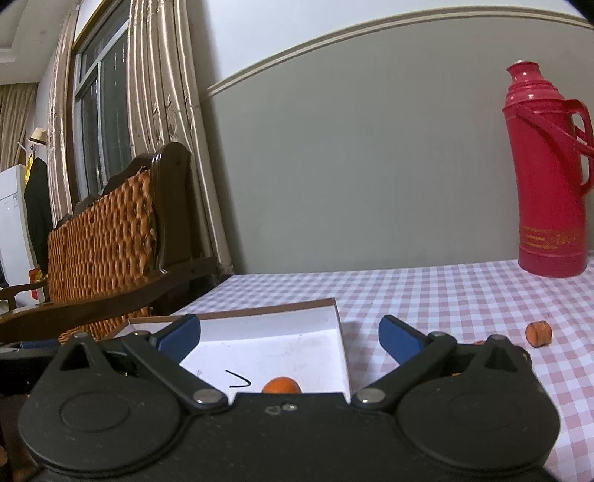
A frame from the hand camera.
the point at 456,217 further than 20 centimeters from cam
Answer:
yep
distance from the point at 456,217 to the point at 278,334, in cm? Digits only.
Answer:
40.0
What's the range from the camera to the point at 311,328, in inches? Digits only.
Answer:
13.5
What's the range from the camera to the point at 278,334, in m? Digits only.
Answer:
0.350
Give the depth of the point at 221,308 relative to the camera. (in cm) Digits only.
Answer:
49.7
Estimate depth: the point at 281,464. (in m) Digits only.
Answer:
0.038
